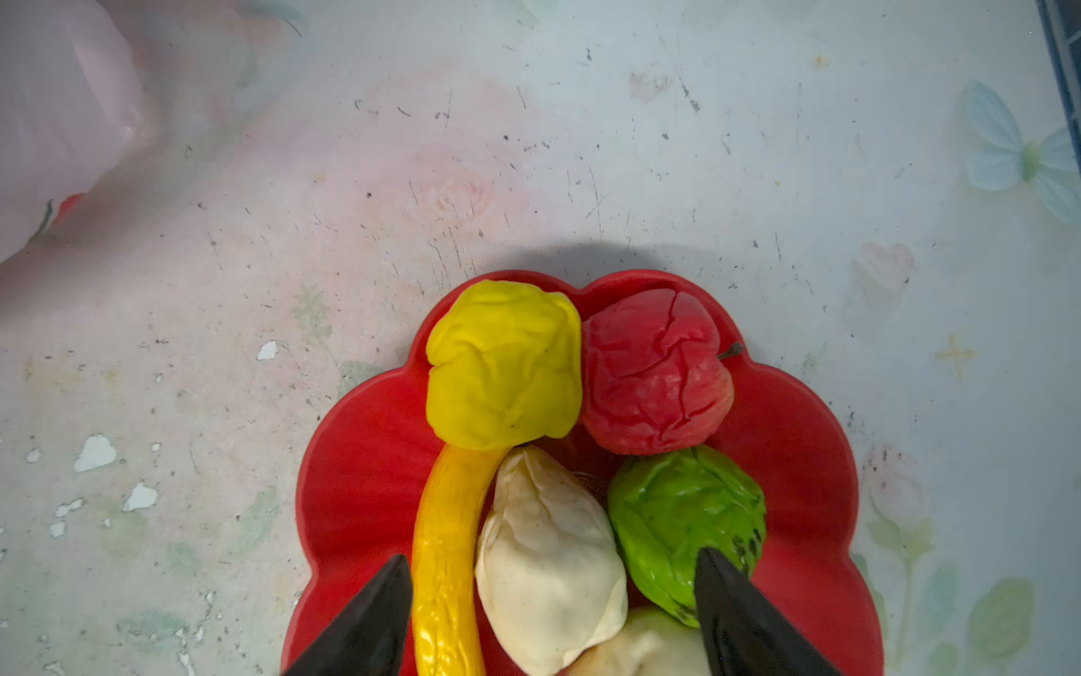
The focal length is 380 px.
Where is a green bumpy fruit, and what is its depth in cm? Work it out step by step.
Position in the image: (684, 514)
Endpoints: (629, 574), (740, 468)
Apparent size = sqrt((740 - 629)**2 + (574 - 468)**2) = 153 px
Physical size ~ 6.5 cm
Depth = focal length * physical size / apparent size = 380 * 6.5 / 153 = 16.1 cm
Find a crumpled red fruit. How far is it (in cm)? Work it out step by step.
Position in the image: (655, 372)
Endpoints: (582, 385), (718, 358)
Apparent size = sqrt((718 - 582)**2 + (385 - 358)**2) = 139 px
Physical size ~ 5.3 cm
Depth = focal length * physical size / apparent size = 380 * 5.3 / 139 = 14.5 cm
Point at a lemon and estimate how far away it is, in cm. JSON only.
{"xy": [503, 362], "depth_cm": 13.5}
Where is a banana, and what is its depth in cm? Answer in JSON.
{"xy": [448, 556], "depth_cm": 16.5}
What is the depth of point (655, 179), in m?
0.255
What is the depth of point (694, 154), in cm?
26.0
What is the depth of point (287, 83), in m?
0.254
